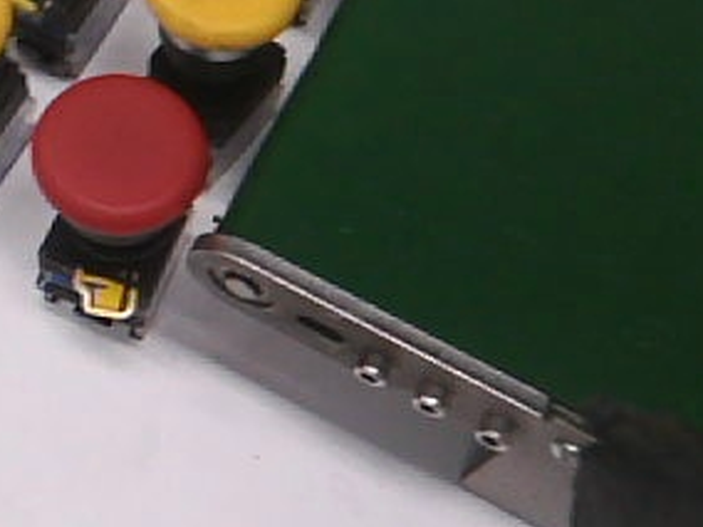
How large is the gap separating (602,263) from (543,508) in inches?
2.69

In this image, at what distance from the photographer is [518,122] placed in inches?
11.22

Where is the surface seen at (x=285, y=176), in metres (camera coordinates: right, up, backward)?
(-0.015, 0.019, -0.269)

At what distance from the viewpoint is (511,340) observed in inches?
10.39

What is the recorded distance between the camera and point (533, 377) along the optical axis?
10.30 inches

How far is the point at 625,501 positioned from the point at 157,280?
199 millimetres

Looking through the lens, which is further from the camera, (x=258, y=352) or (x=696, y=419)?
(x=258, y=352)

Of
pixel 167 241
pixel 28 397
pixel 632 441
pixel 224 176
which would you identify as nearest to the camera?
pixel 632 441

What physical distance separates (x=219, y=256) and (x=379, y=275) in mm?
35

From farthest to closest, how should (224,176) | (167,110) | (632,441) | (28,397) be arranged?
1. (224,176)
2. (28,397)
3. (167,110)
4. (632,441)

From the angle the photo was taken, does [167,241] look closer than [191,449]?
Yes

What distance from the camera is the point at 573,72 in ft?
0.961

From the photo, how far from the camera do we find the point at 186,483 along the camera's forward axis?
30.8 centimetres

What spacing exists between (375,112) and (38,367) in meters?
0.112

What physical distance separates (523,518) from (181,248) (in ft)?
0.373

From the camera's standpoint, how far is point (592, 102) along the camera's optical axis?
29.1 centimetres

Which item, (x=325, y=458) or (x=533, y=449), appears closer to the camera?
(x=533, y=449)

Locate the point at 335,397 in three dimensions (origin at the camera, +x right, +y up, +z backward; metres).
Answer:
(-0.004, -0.035, -0.325)

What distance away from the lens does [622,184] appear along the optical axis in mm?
284

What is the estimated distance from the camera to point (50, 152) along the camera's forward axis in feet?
0.831

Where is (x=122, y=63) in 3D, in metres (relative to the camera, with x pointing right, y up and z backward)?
(-0.067, 0.059, -0.349)

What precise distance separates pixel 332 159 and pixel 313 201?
12mm

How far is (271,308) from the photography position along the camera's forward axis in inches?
10.61
